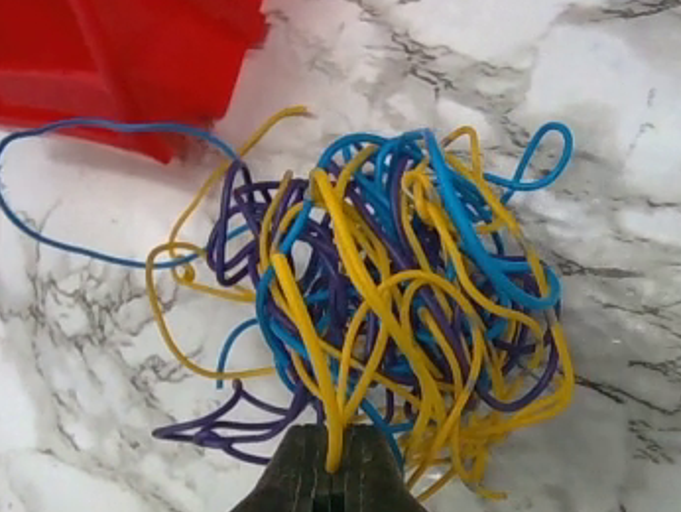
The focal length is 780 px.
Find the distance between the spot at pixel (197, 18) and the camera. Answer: 10.3 in
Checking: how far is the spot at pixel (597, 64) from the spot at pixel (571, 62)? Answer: 0.3 in
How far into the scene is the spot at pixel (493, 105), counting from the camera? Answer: 8.6 in
